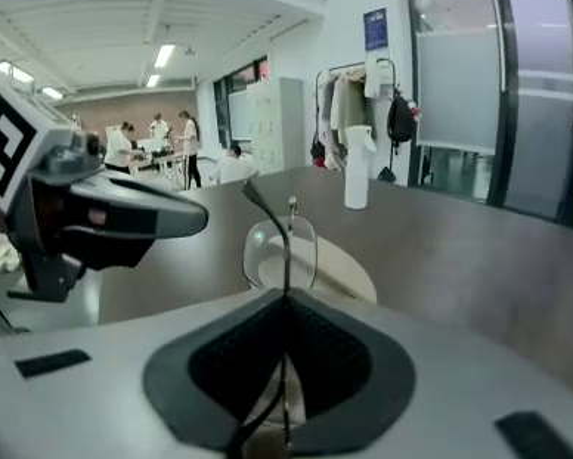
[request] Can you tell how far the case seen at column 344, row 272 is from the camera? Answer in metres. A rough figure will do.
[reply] roughly 0.21 metres
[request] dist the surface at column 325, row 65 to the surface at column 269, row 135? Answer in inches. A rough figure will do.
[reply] roughly 52 inches
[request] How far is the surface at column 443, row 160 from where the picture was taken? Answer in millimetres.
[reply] roughly 2089 millimetres
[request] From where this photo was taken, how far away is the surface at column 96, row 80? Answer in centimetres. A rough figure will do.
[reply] roughly 387 centimetres
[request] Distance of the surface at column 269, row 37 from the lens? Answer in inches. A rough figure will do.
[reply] roughly 116 inches
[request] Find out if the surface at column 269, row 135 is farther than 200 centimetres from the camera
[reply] yep
